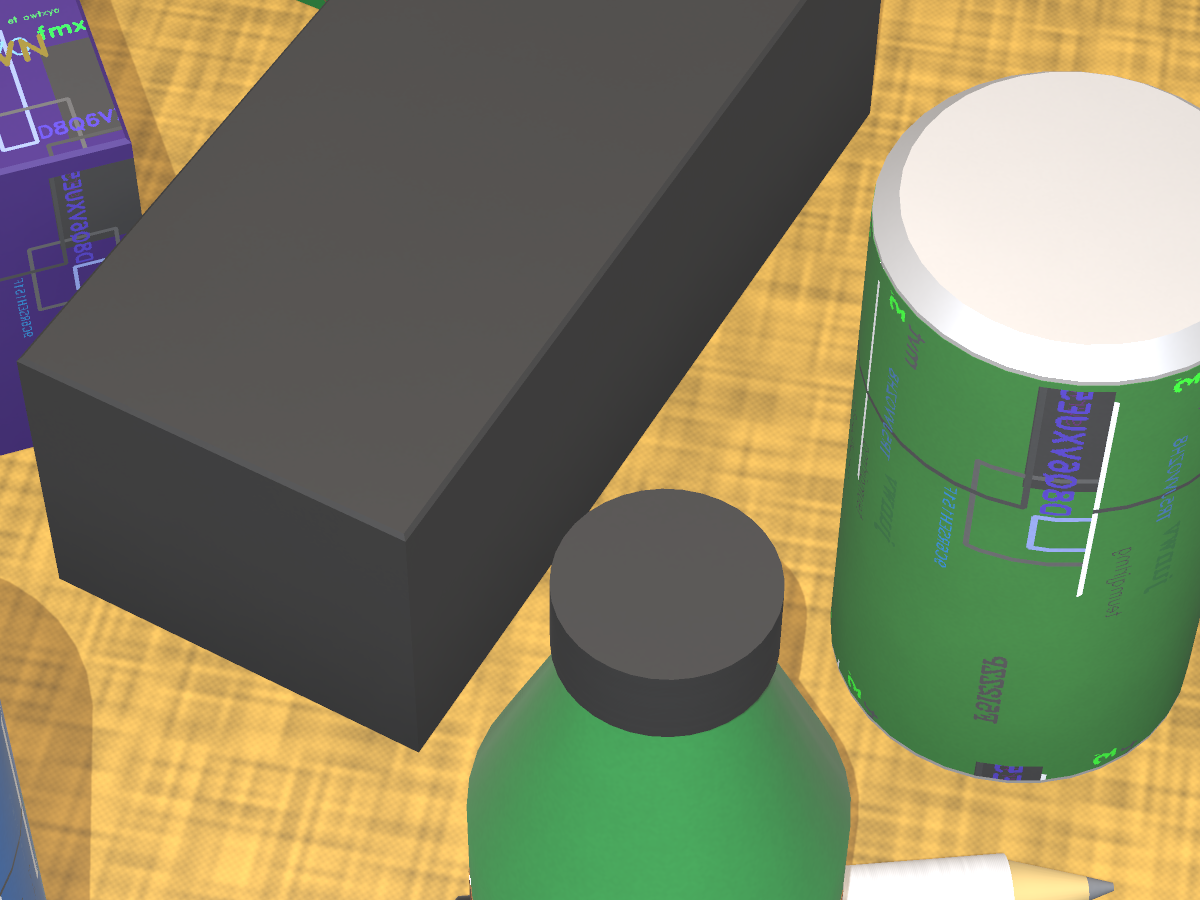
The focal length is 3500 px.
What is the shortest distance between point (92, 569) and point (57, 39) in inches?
3.83

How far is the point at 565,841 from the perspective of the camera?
465 millimetres

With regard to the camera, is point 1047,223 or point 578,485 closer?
point 1047,223

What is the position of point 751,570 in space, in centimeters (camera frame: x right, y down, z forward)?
(1.9, 1.5, 44.7)

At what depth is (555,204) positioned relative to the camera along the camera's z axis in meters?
0.628

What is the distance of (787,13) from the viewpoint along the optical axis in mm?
658

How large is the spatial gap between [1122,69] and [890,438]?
0.195 metres

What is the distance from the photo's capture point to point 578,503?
65.9 centimetres

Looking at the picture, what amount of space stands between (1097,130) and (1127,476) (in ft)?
0.184

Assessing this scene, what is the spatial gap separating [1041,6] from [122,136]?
0.741 ft

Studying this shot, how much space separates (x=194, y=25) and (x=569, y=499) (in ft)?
0.522

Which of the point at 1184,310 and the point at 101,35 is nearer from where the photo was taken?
the point at 1184,310

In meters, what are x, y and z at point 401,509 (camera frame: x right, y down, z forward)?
(-0.033, 0.010, 0.585)

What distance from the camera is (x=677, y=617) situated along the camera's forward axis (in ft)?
1.452

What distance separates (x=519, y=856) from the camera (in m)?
0.472

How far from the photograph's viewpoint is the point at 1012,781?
62.6 centimetres

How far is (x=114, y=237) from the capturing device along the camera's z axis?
2.093 ft

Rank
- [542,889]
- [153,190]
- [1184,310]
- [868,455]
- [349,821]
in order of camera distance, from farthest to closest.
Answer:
1. [153,190]
2. [349,821]
3. [868,455]
4. [1184,310]
5. [542,889]

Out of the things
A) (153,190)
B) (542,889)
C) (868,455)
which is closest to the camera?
(542,889)

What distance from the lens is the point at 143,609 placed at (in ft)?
2.125

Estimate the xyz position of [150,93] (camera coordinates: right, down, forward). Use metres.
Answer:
(-0.094, -0.075, 0.734)

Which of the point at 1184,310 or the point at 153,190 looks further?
the point at 153,190

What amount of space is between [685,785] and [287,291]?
0.186 metres
